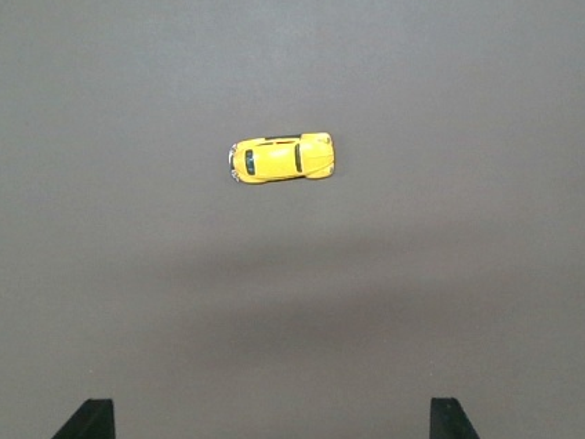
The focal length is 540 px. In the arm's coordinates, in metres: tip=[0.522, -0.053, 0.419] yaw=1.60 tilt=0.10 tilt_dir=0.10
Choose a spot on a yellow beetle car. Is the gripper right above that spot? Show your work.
Yellow beetle car: at (295, 156)
Spot straight below the gripper: (295, 189)
Offset right in the picture ≈ 0.002 m
Offset up in the picture ≈ 0.038 m
Picture right, in the arm's axes = (cos(yaw), sin(yaw)) = (cos(1.60), sin(1.60)) = (-0.029, 1.000)
Picture up, in the arm's axes = (-sin(yaw), cos(yaw)) = (-1.000, -0.029)
Move = offset right × picture right + offset up × picture up = 0.002 × (-0.029, 1.000) + 0.038 × (-1.000, -0.029) = (-0.038, 0.001) m
Goal = tip + move = (0.522, -0.053) + (-0.038, 0.001) = (0.484, -0.052) m
Distance to move = √((-0.038)² + 0.001²) = 0.038 m
Lined up (within 0.02 m)? 0.038 ≥ 0.02, so no
